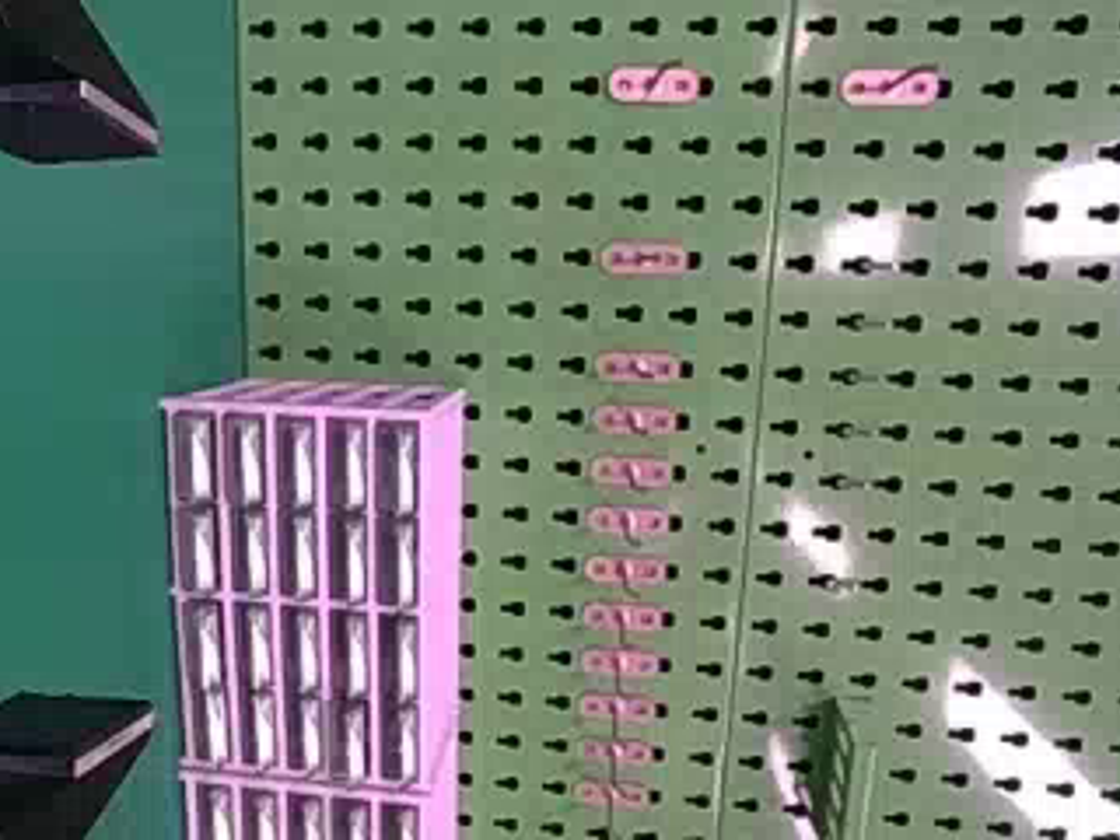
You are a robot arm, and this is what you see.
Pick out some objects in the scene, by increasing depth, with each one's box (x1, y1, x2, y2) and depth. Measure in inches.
1. pink drawer organizer: [164, 382, 466, 840]; 23.6 in
2. pink pegboard hook: [840, 66, 945, 108]; 25.0 in
3. pink pegboard hook: [609, 63, 704, 105]; 25.7 in
4. pink pegboard hook: [602, 242, 690, 276]; 27.1 in
5. pink pegboard hook: [595, 350, 686, 385]; 27.6 in
6. pink pegboard hook: [595, 406, 679, 438]; 27.9 in
7. pink pegboard hook: [592, 455, 676, 490]; 28.4 in
8. pink pegboard hook: [588, 508, 672, 542]; 28.6 in
9. pink pegboard hook: [584, 556, 668, 588]; 29.1 in
10. pink pegboard hook: [584, 602, 668, 634]; 29.3 in
11. pink pegboard hook: [581, 648, 668, 679]; 29.7 in
12. pink pegboard hook: [581, 693, 662, 724]; 30.1 in
13. pink pegboard hook: [581, 738, 658, 766]; 30.4 in
14. pink pegboard hook: [574, 780, 651, 812]; 30.9 in

